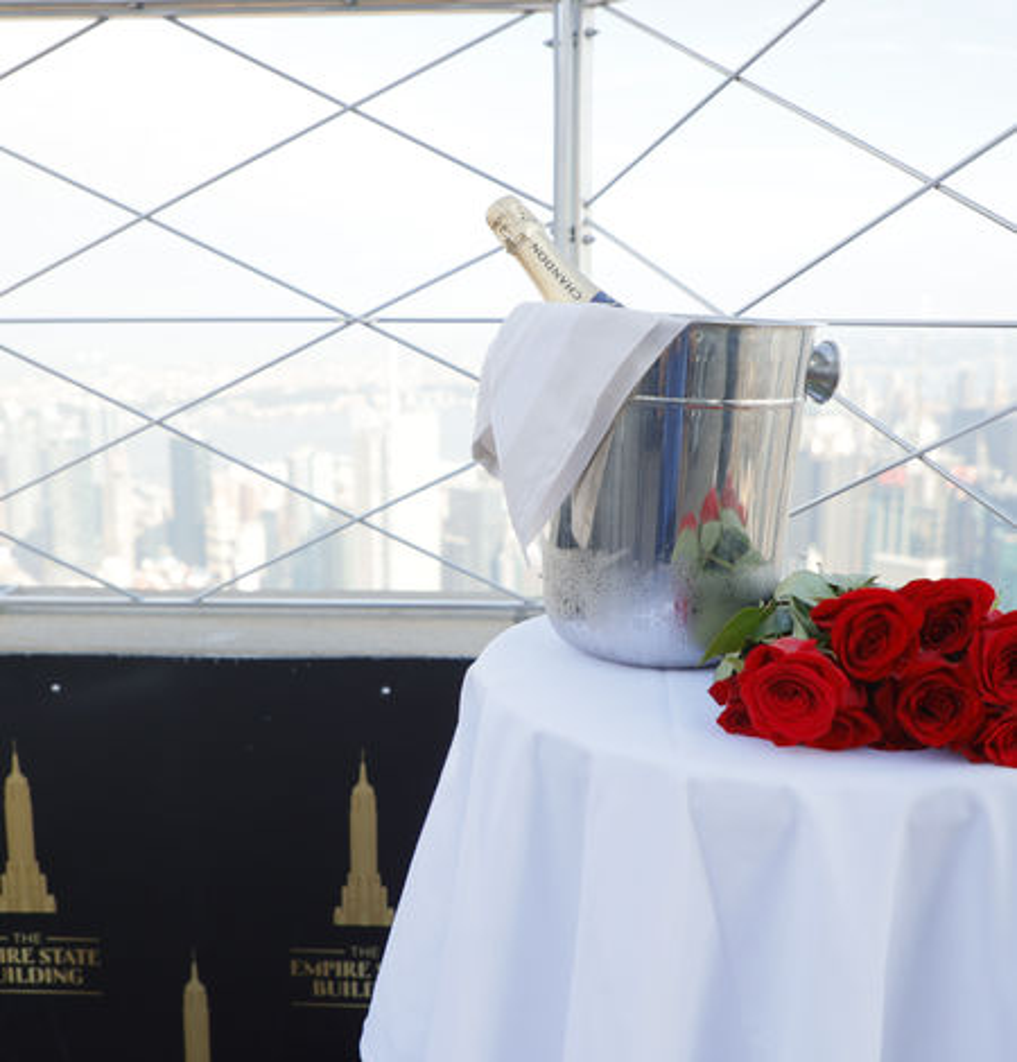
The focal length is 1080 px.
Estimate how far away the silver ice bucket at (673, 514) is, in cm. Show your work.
Edges: (804, 324), (599, 657)
True size ≈ 23.6 cm
Size in the image = √((804 - 599)² + (657 - 324)²) = 391 px
Distance from the camera = focal length · true size / size in the image = 1080 · 23.6 / 391 = 65.2 cm
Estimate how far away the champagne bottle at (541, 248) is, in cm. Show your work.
Edges: (510, 195), (617, 306)
True size ≈ 10.8 cm
Size in the image = √((617 - 510)² + (306 - 195)²) = 154 px
Distance from the camera = focal length · true size / size in the image = 1080 · 10.8 / 154 = 75.7 cm
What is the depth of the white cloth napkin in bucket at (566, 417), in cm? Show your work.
Edges: (682, 316), (523, 547)
True size ≈ 16.9 cm
Size in the image = √((682 - 523)² + (547 - 316)²) = 280 px
Distance from the camera = focal length · true size / size in the image = 1080 · 16.9 / 280 = 65.2 cm
